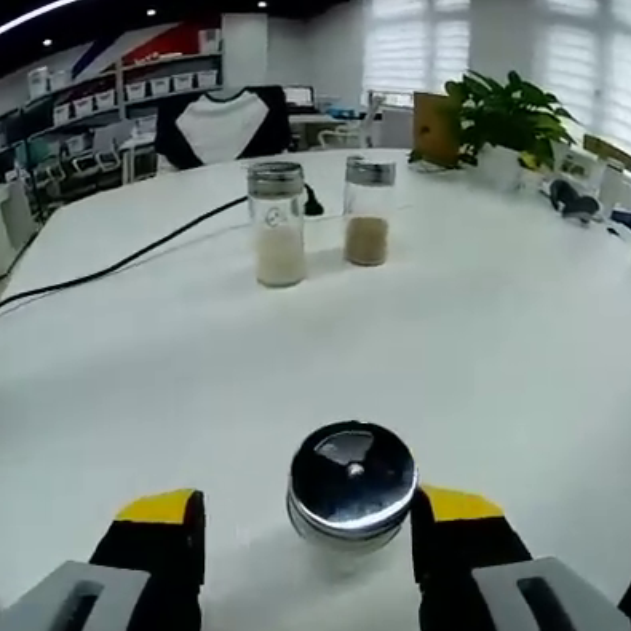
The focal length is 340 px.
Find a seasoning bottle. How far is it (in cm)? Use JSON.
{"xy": [273, 181], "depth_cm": 27.4}
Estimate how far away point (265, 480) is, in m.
0.190
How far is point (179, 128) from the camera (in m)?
0.905
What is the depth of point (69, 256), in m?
0.443
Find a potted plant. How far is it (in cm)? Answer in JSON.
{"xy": [511, 120], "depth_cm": 61.2}
